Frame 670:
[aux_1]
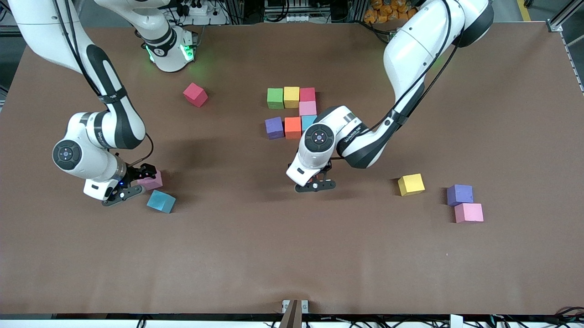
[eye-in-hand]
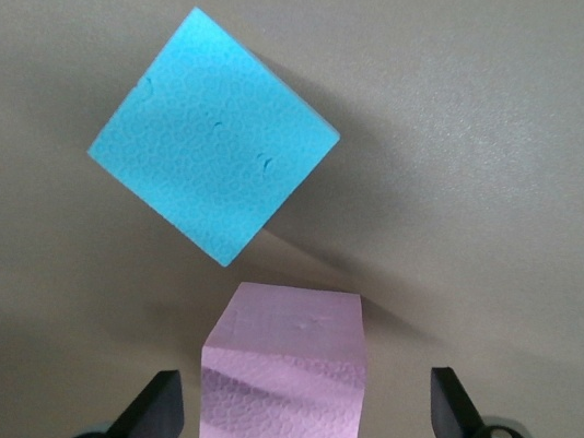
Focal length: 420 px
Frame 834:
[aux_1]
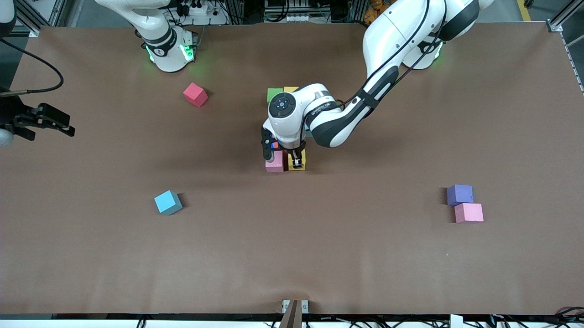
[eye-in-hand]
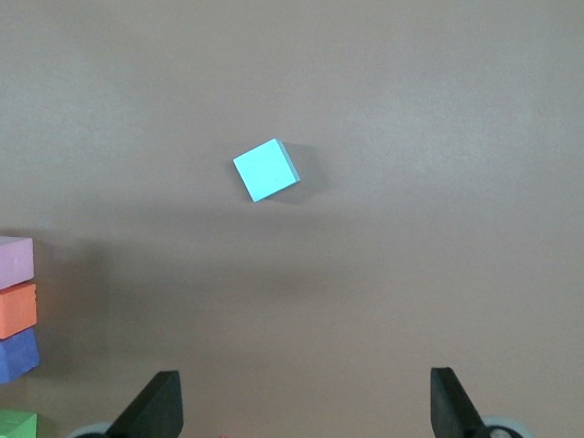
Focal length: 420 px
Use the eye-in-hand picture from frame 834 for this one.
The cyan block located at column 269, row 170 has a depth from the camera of 52 cm.
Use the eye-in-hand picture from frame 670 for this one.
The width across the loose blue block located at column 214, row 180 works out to 6 cm.
